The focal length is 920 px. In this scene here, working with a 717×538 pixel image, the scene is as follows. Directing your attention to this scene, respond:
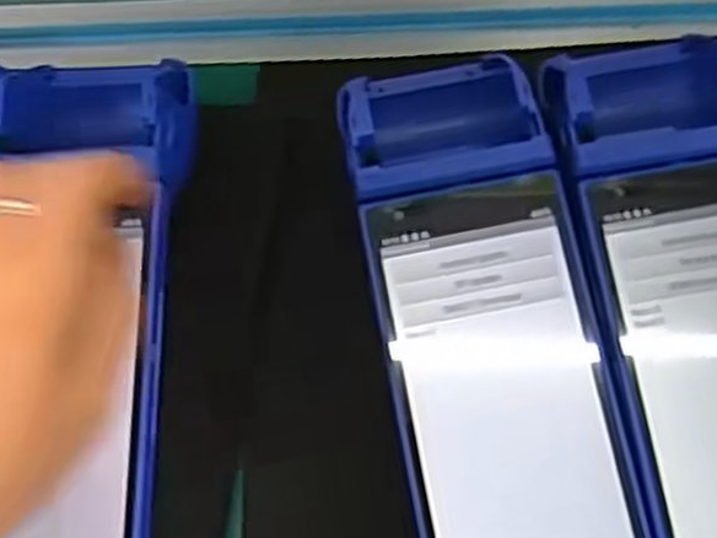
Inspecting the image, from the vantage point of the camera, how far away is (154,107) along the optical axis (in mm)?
368

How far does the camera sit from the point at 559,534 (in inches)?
13.00

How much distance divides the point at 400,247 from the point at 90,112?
0.160 meters

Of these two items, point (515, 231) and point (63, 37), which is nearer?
point (515, 231)

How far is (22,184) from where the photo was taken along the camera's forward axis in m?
0.276

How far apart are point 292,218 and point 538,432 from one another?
0.138 meters

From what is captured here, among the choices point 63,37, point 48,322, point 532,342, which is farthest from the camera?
point 63,37

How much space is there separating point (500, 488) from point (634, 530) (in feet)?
0.160

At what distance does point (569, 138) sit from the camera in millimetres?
354

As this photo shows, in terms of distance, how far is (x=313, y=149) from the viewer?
41.0cm

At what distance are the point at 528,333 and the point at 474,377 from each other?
1.03 inches

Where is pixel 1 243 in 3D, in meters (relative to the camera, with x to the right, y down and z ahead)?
(-0.100, -0.007, 0.262)

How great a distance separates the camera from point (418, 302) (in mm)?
350

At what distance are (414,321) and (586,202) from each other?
0.264 feet

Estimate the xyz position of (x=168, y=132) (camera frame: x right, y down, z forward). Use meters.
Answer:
(-0.076, -0.055, 0.372)

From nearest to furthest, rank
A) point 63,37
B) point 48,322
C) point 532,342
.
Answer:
1. point 48,322
2. point 532,342
3. point 63,37

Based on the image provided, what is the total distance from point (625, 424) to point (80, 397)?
189 mm

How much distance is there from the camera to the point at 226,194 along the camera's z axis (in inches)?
16.41

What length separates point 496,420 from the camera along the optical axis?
34.0 centimetres

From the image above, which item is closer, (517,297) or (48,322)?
(48,322)

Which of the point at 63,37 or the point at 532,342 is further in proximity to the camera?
the point at 63,37

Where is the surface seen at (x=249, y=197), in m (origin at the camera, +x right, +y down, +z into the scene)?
(-0.048, -0.032, 0.410)

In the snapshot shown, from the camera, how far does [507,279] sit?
349 millimetres
